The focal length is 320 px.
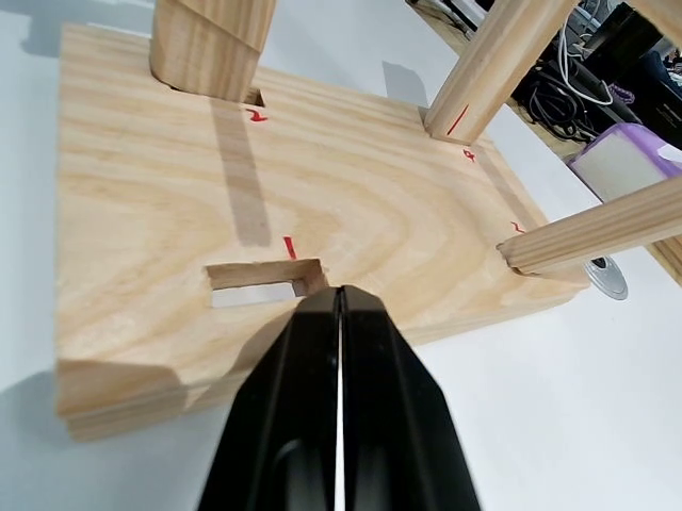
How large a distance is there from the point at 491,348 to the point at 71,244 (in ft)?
0.560

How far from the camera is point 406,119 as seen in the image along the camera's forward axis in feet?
0.698

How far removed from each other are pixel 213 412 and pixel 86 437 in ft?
0.100

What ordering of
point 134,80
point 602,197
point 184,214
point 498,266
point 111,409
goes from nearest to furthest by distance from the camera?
point 111,409 → point 184,214 → point 134,80 → point 498,266 → point 602,197

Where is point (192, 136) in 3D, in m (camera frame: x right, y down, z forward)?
(-0.057, -0.054, 0.126)

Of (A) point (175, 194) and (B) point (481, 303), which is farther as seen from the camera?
(B) point (481, 303)

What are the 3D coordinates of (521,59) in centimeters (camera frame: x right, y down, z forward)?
(10.9, -13.0, 19.4)

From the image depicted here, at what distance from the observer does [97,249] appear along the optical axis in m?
0.089

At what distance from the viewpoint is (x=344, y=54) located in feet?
0.835

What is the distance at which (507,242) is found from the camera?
0.574 feet

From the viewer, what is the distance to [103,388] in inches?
2.89

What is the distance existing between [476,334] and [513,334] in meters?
0.027

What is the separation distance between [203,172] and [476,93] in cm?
17.8

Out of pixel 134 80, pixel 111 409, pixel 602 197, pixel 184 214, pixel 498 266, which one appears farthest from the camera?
pixel 602 197

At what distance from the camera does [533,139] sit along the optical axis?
347 mm

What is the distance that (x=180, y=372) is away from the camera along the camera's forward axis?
0.082m

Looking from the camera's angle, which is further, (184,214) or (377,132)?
(377,132)

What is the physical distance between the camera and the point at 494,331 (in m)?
0.168

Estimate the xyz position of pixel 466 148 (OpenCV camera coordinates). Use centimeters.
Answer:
(9.0, -9.0, 23.1)

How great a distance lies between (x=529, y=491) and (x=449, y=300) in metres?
0.082

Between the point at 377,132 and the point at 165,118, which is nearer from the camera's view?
the point at 165,118

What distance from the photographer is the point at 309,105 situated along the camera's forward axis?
0.171 m
